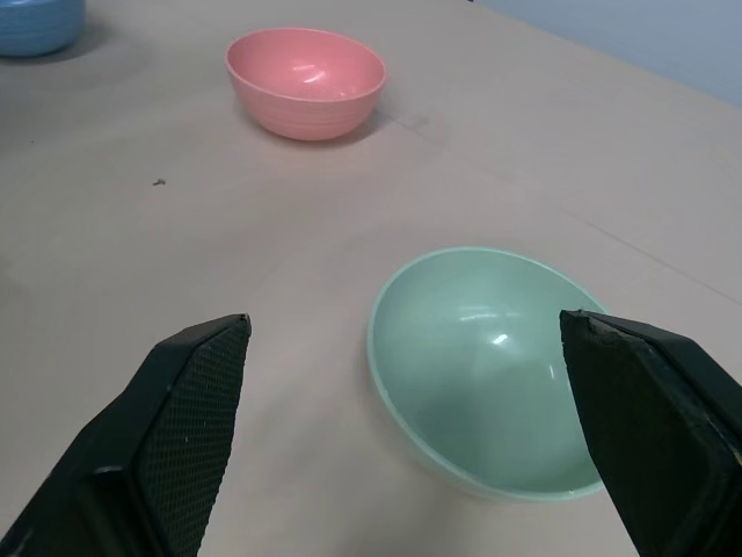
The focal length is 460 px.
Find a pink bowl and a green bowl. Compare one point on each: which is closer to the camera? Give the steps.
Pink bowl: at (310, 84), depth: about 41.5 cm
Green bowl: at (467, 360), depth: about 25.5 cm
Depths: 25.5 < 41.5
Closer to the camera: green bowl
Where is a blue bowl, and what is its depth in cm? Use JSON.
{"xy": [37, 28], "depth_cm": 38.3}
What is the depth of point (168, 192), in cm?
33.2
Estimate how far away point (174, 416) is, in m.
0.066
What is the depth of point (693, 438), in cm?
5.9
